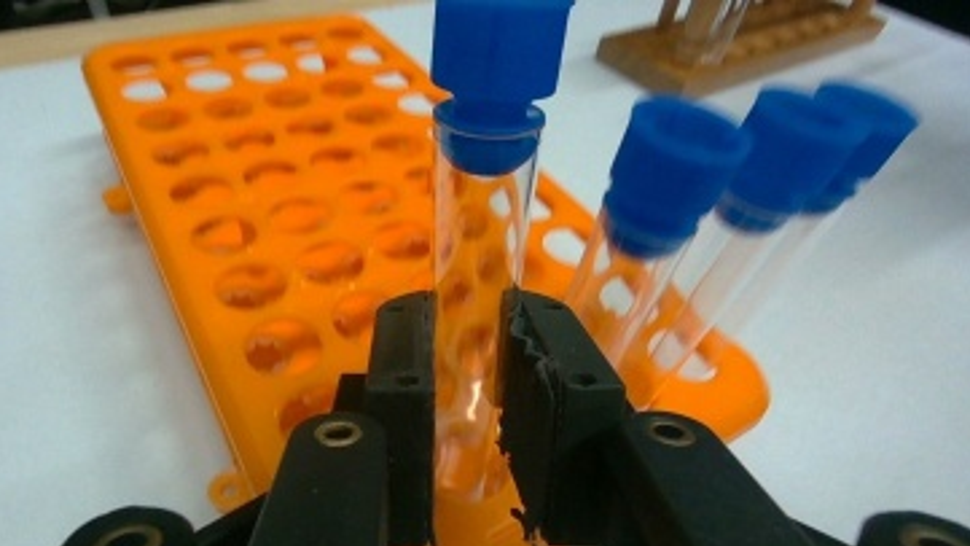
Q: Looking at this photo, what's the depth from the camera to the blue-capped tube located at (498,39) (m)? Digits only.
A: 0.060
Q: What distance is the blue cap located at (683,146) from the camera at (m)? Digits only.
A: 0.076
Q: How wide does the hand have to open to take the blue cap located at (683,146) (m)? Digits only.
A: 0.014
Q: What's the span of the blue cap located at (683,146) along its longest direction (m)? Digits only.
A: 0.022
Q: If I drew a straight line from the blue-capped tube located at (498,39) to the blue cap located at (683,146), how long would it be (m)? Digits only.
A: 0.032
